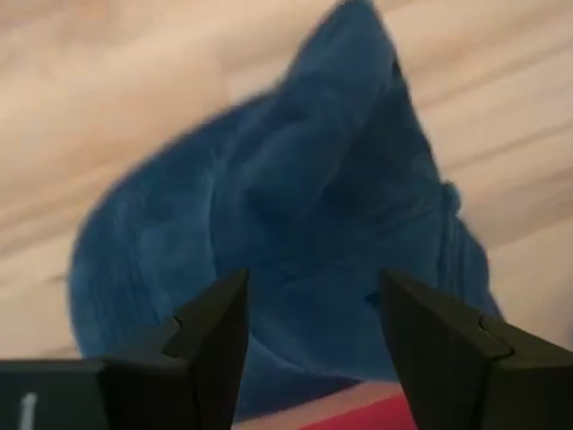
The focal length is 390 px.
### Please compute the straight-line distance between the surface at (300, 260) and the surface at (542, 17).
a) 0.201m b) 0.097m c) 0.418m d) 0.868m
a)

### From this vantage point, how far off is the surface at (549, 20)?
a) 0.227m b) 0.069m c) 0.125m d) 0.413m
a)

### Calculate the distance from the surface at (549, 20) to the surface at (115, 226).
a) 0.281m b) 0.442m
a)

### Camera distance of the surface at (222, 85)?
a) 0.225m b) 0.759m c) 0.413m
a)

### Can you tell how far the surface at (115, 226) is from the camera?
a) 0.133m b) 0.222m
b)

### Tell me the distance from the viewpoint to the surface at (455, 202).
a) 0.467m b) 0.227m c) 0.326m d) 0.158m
b)

